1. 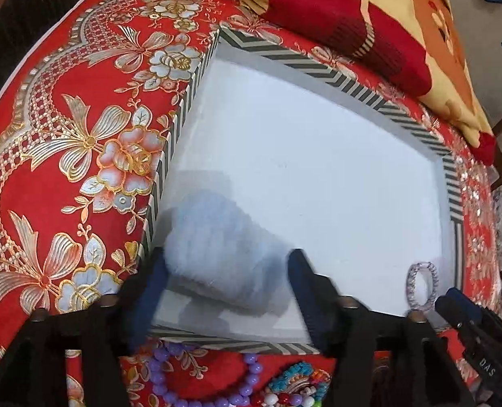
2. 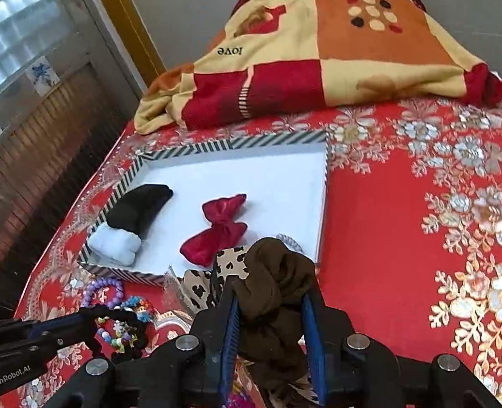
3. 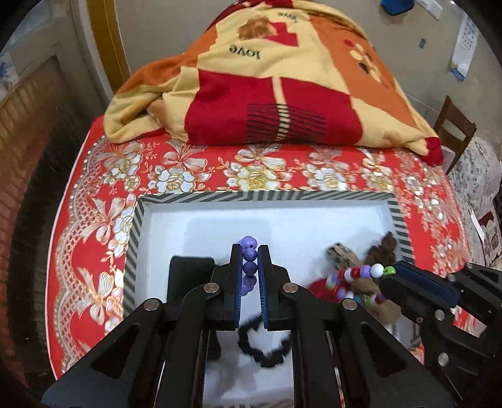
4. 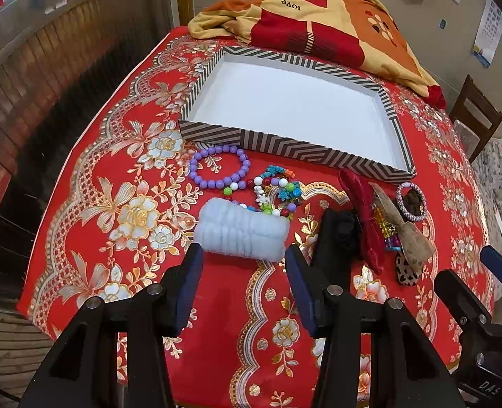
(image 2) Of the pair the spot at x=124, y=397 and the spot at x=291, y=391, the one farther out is the spot at x=291, y=391.
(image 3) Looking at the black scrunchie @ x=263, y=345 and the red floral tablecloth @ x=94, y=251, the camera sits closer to the black scrunchie.
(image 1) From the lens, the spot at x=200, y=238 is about one hundred sixteen millimetres away.
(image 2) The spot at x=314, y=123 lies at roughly four hundred fifty-seven millimetres from the camera.
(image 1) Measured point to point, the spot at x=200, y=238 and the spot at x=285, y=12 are two hundred seventy-five millimetres apart.
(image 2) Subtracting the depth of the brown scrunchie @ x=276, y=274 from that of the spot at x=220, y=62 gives four hundred forty-six millimetres.
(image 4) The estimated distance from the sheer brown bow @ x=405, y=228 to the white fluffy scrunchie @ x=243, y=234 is one hundred eighty-eight millimetres.
